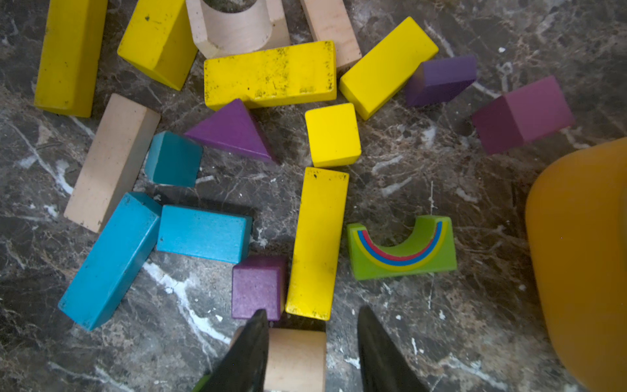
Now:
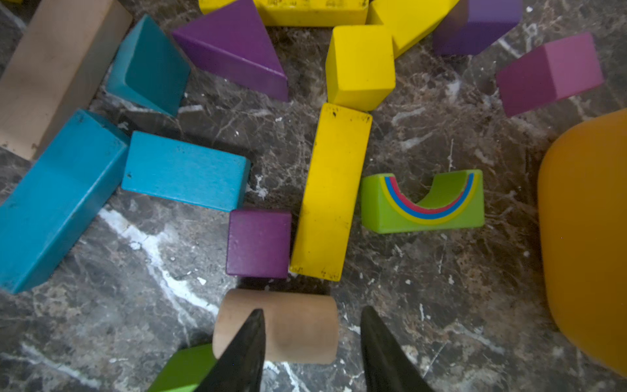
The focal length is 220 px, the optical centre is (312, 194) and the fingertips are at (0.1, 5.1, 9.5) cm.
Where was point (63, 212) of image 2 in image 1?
[119, 269]
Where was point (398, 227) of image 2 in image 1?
[373, 275]
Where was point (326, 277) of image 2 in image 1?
[316, 316]
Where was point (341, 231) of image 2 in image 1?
[327, 275]
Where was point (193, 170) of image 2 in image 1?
[207, 232]
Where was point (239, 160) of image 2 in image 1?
[241, 221]
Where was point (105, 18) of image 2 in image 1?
[141, 124]
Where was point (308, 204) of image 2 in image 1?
[298, 254]
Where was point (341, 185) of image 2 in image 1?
[324, 235]
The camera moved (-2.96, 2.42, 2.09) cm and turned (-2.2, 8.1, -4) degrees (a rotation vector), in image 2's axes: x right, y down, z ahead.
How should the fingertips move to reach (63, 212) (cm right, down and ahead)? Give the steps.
Match in image 1: (119, 269)
Lens distortion: small, but non-square pixels can throw off triangulation
Depth by eye ≈ 11.0 cm
Right of the camera = (x - centre x) × depth / focal length = (63 - 312) × 11.0 / 220 = -12.4 cm
Down from the camera = (y - centre y) × depth / focal length = (212 - 194) × 11.0 / 220 = 0.9 cm
From the fingertips = (right, down, depth) - fingertips = (-12.4, 0.9, 11.0) - (0.1, 5.1, 9.5) = (-12.5, -4.2, 1.5) cm
Between the fingers? no
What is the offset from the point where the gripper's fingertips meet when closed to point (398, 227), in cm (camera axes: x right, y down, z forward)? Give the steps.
Match in image 1: (373, 275)
Lens distortion: small
Without the rotation = (373, 275) rotated by (2.2, -8.1, 4) degrees = (335, 266)
Parallax in x = 335 - 398 = -63 px
Pixels from centre = 335 - 312 = 23 px
Depth = (focal length × move right - pixels from centre × move ahead) / parallax = (220 × (-2.96) - 23 × 2.09) / (-63) = (-651.2 - 48.07) / (-63) = -699.27 / (-63) = 11.1 cm
Right of the camera = (x - centre x) × depth / focal length = (398 - 312) × 11.1 / 220 = 4.3 cm
Down from the camera = (y - centre y) × depth / focal length = (227 - 194) × 11.1 / 220 = 1.7 cm
From the fingertips = (right, down, depth) - fingertips = (4.3, 1.7, 11.1) - (0.1, 5.1, 9.5) = (4.2, -3.4, 1.6) cm
Between the fingers? no
